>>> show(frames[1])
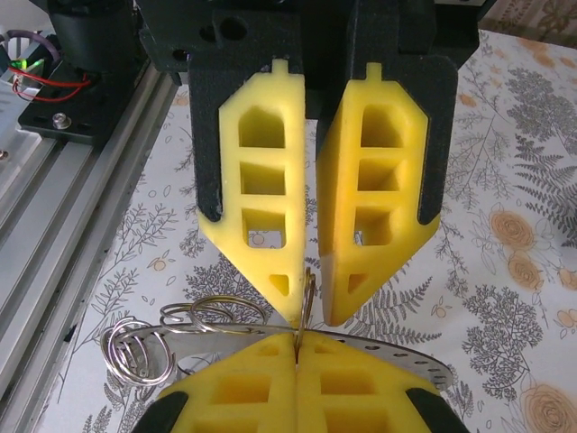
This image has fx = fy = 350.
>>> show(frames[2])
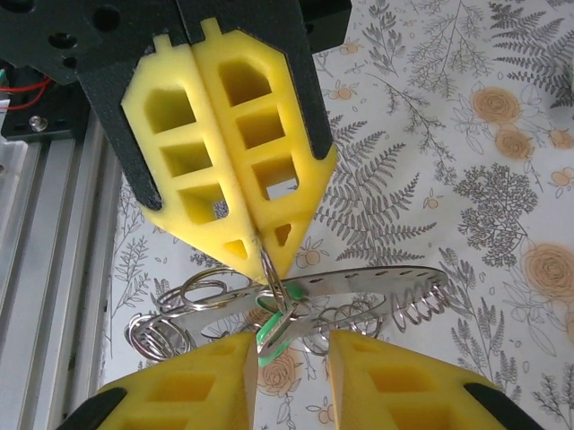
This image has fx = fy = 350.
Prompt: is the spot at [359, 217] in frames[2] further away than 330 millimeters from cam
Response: no

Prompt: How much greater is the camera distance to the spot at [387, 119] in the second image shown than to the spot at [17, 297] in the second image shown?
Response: 51 millimeters

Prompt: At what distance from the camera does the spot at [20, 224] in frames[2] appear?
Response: 270 millimeters

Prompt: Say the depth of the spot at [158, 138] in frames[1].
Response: 305 millimeters

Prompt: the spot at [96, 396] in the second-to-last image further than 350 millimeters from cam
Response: no

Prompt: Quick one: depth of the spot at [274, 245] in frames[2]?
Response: 93 millimeters

